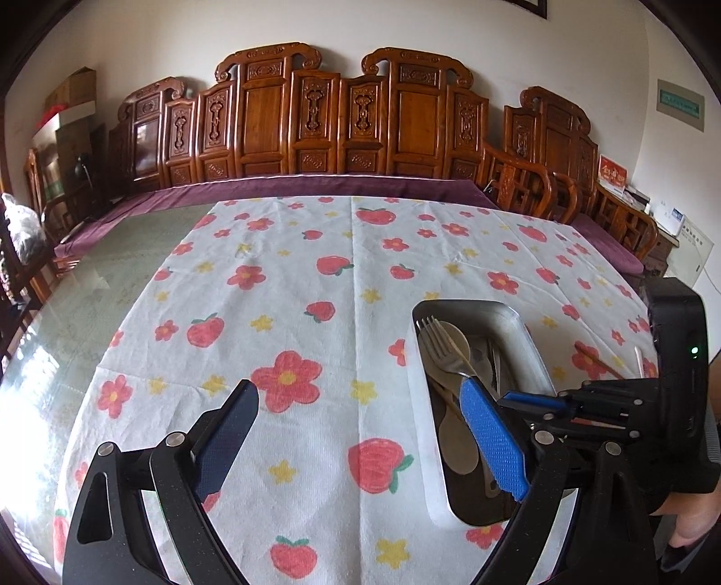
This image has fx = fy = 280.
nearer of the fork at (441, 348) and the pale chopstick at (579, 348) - the fork
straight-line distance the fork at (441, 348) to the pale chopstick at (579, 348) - 235 mm
